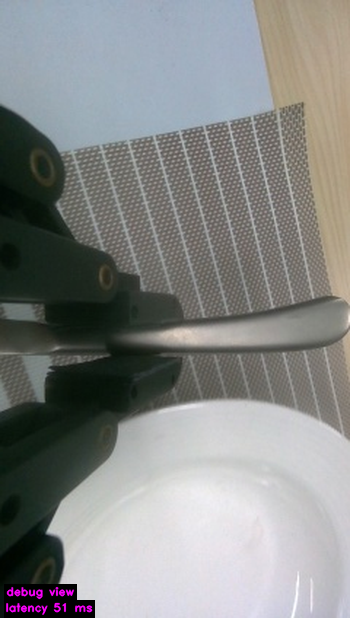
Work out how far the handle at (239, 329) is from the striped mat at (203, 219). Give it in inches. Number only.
3.1
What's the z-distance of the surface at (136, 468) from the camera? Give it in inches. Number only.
5.1
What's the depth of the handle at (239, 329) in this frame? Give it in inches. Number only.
3.7
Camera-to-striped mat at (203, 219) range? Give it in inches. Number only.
6.1
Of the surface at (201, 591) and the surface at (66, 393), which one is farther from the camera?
surface at (201, 591)
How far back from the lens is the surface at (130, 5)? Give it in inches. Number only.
5.4
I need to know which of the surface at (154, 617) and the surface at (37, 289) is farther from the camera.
surface at (154, 617)
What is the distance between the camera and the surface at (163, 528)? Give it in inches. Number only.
6.2
